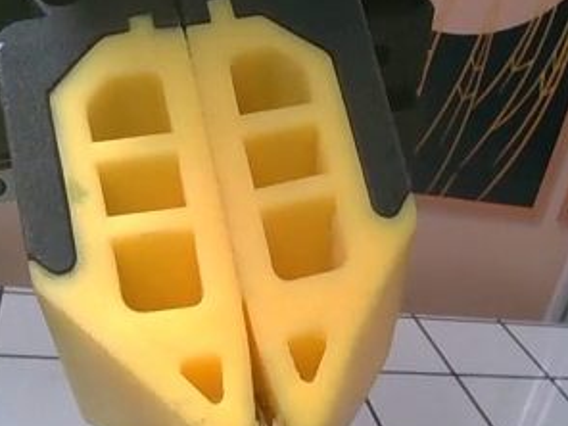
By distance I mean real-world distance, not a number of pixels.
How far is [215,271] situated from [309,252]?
0.015 meters

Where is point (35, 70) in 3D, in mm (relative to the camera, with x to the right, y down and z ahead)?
(-34, -19, 104)

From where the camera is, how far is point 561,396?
68.5cm

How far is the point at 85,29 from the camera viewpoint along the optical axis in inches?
4.23

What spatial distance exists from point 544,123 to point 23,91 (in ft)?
2.487

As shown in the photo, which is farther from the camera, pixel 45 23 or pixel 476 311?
pixel 476 311

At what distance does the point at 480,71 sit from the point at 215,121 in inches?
27.36

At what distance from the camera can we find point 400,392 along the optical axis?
0.638 metres

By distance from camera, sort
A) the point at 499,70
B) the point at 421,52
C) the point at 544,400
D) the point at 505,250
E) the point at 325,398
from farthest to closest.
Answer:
the point at 505,250 > the point at 499,70 > the point at 544,400 > the point at 421,52 > the point at 325,398

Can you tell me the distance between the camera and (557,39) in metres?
0.761

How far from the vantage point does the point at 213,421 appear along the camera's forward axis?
8.7 cm

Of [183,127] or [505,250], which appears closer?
[183,127]

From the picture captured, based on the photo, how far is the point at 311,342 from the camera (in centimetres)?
9.4

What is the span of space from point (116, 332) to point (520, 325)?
77.0 cm

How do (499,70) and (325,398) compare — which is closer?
(325,398)

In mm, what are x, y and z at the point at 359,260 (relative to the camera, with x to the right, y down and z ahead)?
(10, 6, 98)

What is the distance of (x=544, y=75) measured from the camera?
2.535 feet

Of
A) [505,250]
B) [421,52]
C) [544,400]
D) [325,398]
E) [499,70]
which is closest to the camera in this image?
[325,398]

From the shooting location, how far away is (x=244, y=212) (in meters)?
0.098

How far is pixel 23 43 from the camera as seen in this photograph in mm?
105

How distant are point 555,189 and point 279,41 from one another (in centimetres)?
77.7

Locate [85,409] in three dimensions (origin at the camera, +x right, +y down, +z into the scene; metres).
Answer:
(-0.028, 0.028, 0.106)
